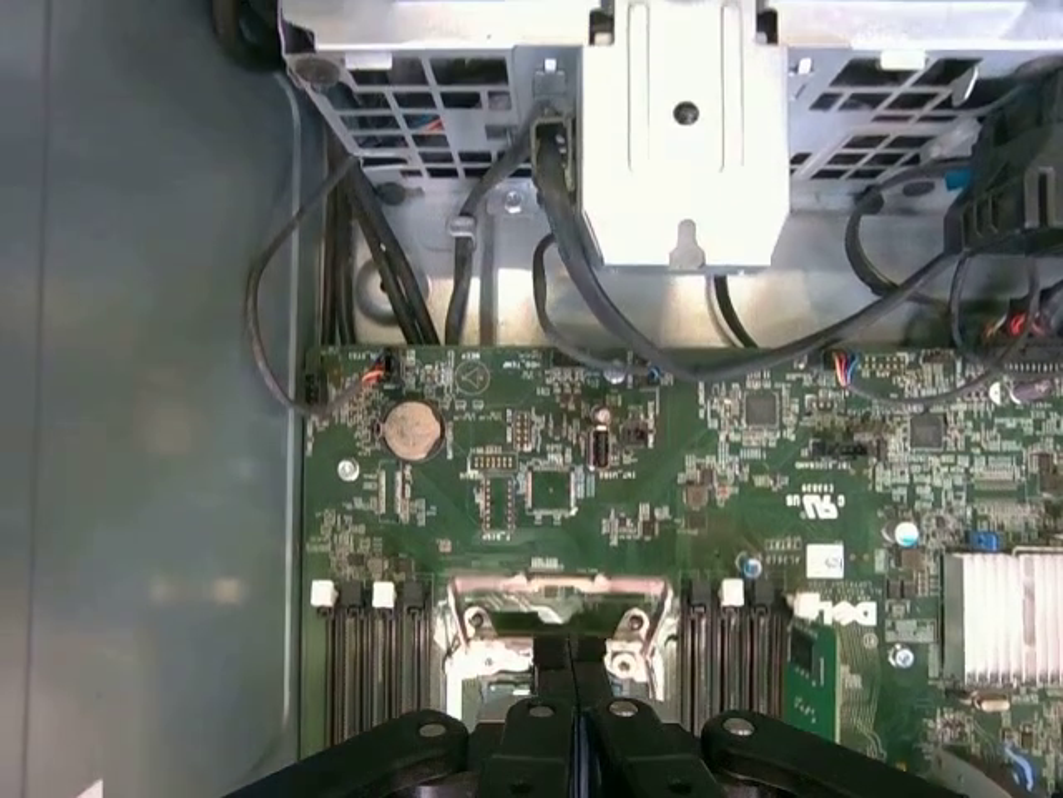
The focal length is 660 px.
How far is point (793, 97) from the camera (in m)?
0.179
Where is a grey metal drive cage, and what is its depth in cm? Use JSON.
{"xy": [685, 135], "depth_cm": 15.3}
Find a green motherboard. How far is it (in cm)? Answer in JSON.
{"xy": [548, 499], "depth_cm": 23.2}
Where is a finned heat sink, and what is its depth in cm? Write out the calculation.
Position in the image: (1000, 615)
Endpoints: (1003, 554), (1003, 684)
Size in the image = 684 - 554 = 130 px
True size ~ 4.4 cm
Depth = focal length * true size / size in the image = 660 * 4.4 / 130 = 22.3 cm
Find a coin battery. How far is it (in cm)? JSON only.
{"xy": [411, 429], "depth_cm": 22.8}
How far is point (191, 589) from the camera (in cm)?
16.4
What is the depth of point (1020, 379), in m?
0.230
